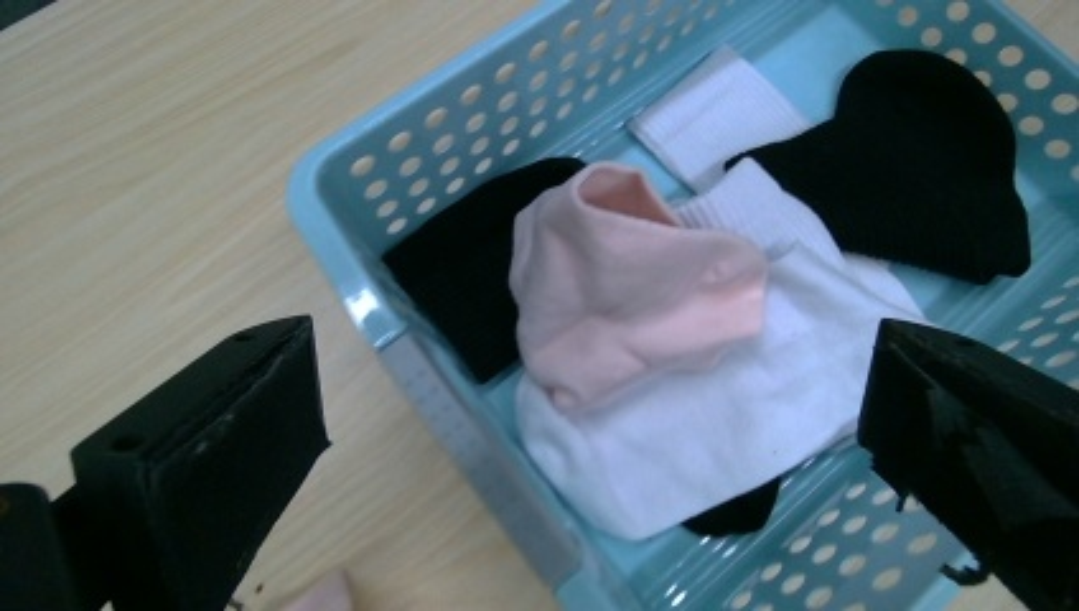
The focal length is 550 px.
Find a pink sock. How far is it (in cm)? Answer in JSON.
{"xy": [624, 288], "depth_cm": 18.6}
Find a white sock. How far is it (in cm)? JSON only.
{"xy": [711, 431], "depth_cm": 21.8}
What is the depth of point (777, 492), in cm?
21.7
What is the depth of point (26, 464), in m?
0.225
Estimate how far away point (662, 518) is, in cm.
21.5
